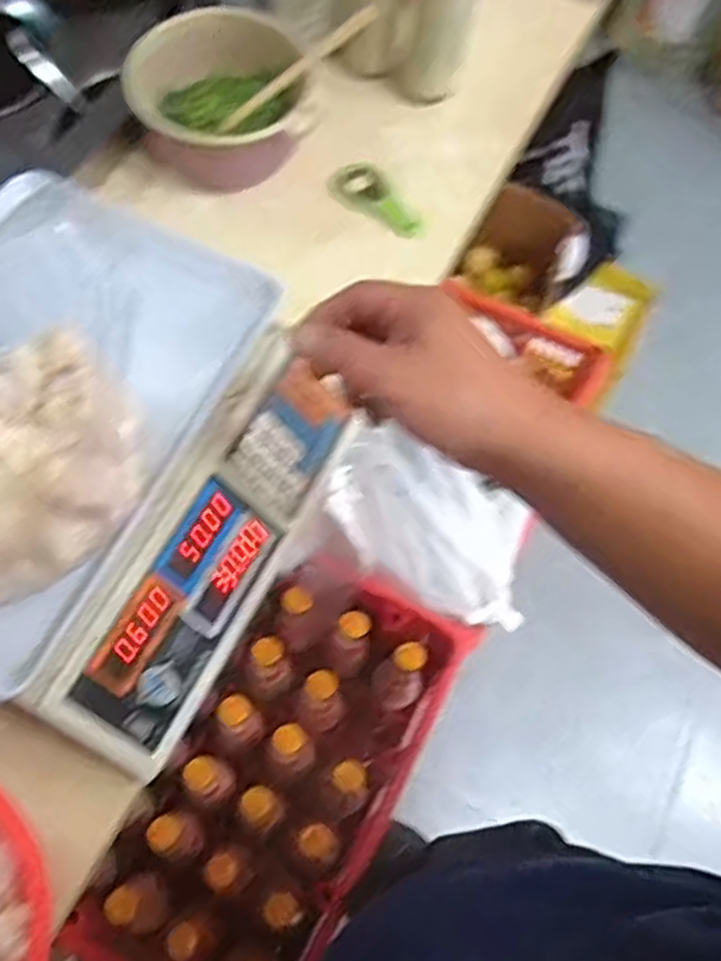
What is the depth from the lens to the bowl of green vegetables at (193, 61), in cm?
74.2
